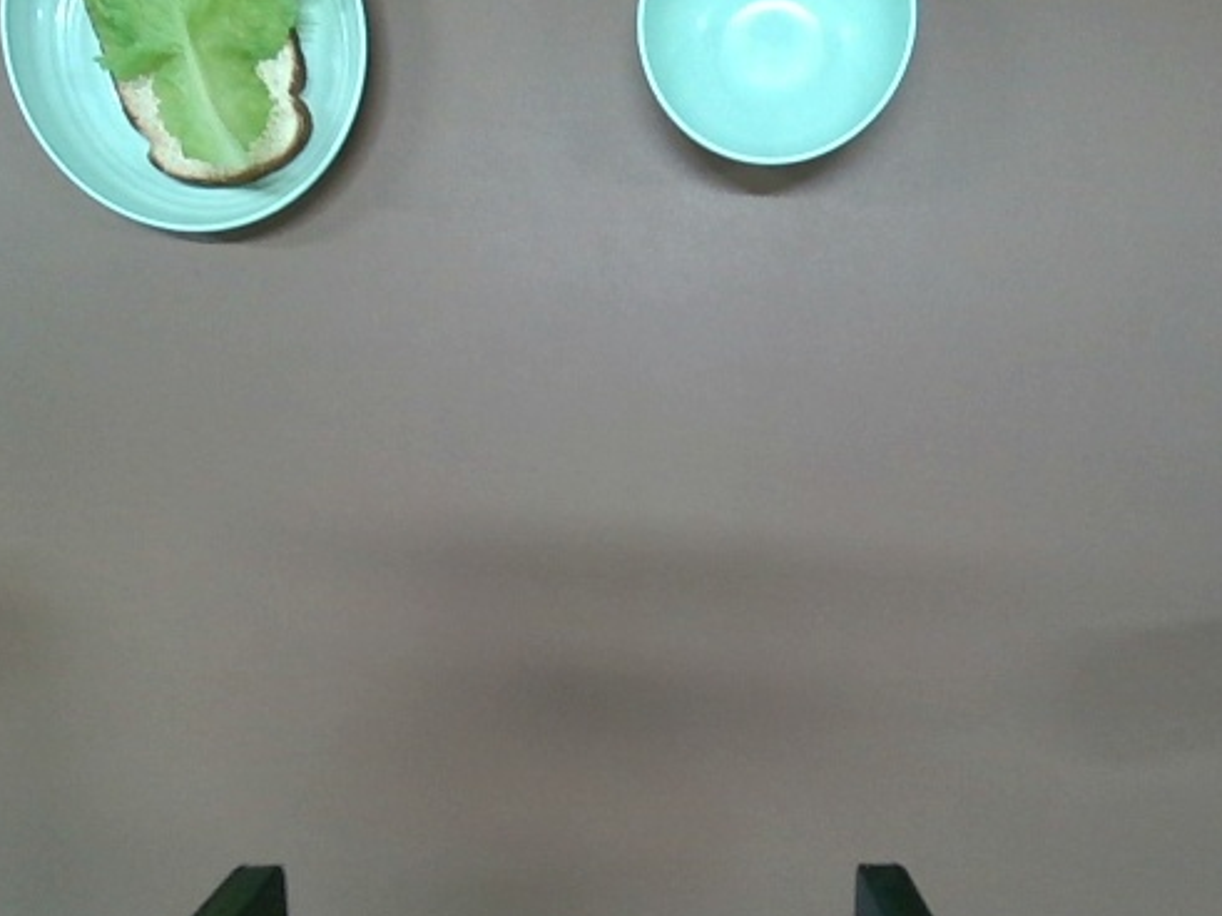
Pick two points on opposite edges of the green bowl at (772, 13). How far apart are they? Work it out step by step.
Actual span ≈ 13.7 cm
Opposite edges: (638, 38), (912, 38)
Span in the image = 912 − 638 = 274 px
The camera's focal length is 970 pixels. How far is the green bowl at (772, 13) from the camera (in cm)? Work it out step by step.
Distance from the camera = focal length × actual span / span in the image = 970 × 13.7 / 274 = 48.5 cm
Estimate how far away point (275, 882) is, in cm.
14.7
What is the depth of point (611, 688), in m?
0.593
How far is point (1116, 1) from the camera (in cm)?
50.6
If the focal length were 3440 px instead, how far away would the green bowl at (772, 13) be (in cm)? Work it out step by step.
Distance from the camera = focal length × actual span / span in the image = 3440 × 13.7 / 274 = 172.0 cm
